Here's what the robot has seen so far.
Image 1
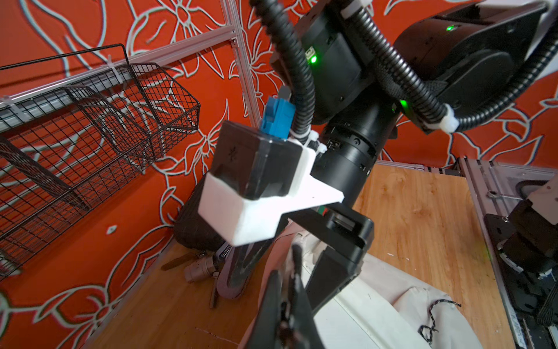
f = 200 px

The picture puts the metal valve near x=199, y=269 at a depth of 432 mm.
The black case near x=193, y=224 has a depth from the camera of 488 mm.
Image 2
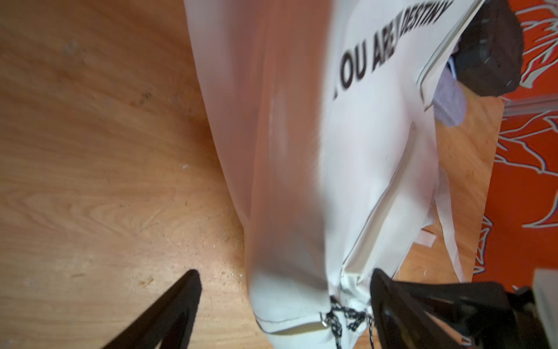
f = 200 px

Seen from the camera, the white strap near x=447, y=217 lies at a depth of 453 mm.
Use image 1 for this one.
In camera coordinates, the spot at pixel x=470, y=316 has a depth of 343 mm.
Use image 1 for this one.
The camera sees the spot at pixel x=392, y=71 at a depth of 116 mm.
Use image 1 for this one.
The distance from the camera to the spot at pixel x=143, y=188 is 480 mm.
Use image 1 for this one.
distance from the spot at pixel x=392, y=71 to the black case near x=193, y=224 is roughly 507 mm
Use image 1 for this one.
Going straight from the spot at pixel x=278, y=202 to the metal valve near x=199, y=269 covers 438 mm.
